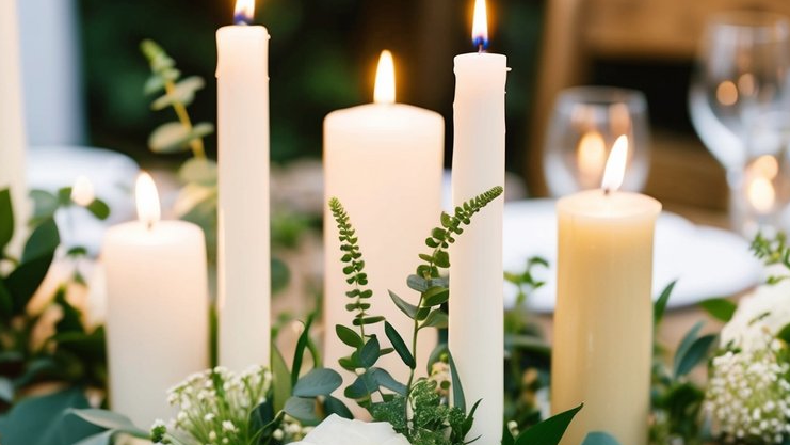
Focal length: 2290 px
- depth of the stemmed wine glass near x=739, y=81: 1.87 m.
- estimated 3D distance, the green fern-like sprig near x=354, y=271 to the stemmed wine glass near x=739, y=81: 0.86 m.
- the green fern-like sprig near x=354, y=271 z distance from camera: 1.08 m.
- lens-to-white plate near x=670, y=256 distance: 1.68 m.
